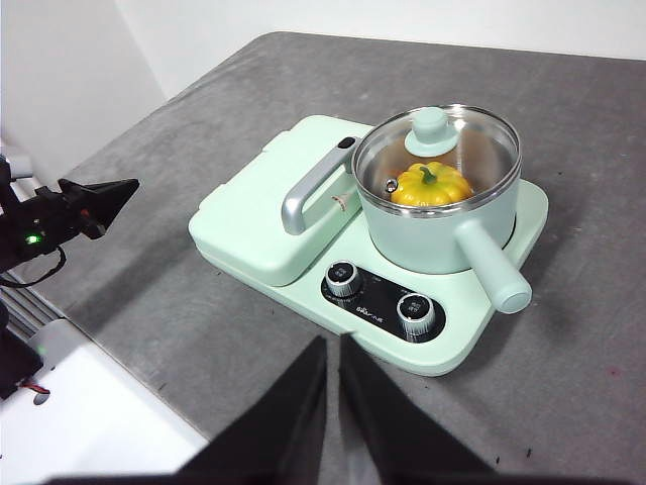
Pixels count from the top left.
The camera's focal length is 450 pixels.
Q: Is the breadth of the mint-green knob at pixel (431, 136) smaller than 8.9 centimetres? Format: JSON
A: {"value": true}
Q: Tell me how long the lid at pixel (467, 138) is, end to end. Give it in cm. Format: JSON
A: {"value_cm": 15.4}
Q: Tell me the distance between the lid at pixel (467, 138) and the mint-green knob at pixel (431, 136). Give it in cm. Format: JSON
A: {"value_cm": 6.4}
